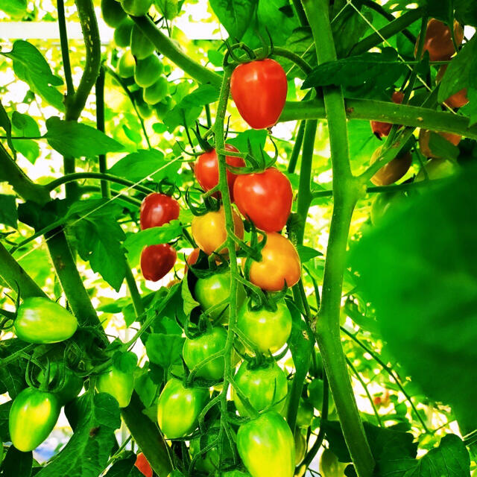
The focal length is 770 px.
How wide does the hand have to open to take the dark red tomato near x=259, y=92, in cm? approx. 3.2 cm
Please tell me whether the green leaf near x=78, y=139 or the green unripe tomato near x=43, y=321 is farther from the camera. the green leaf
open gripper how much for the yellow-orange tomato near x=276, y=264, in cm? approx. 3.2 cm
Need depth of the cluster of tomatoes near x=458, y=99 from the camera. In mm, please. approx. 561 mm
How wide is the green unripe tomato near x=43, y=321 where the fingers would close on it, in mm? approx. 27 mm
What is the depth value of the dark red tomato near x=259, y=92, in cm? approx. 45.0 cm
